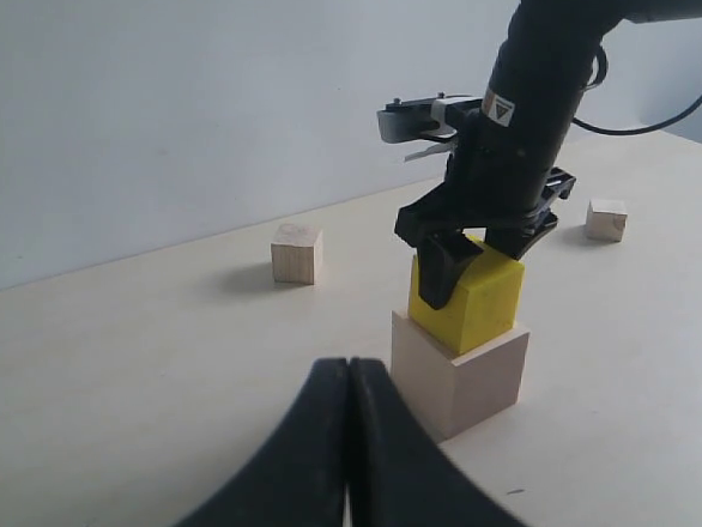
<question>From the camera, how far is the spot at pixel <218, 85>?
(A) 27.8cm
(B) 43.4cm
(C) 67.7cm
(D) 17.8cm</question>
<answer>C</answer>
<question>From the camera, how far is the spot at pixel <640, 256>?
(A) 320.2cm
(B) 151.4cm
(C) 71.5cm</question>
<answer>C</answer>
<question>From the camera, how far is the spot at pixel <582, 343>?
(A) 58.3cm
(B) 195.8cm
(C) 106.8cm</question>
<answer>A</answer>
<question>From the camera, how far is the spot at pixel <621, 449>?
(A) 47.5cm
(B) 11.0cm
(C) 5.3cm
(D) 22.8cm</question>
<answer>A</answer>
